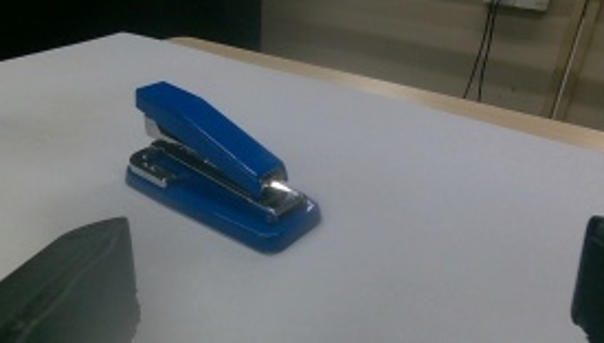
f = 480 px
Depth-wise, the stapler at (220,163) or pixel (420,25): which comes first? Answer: stapler at (220,163)
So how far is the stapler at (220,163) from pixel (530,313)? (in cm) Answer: 17.7
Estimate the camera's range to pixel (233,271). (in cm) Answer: 24.2
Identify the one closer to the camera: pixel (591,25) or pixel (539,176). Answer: pixel (539,176)
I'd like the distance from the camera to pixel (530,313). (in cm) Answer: 21.6
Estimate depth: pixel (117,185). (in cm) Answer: 31.6
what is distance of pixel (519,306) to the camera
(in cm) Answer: 22.0
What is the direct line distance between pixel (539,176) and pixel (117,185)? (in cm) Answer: 28.7
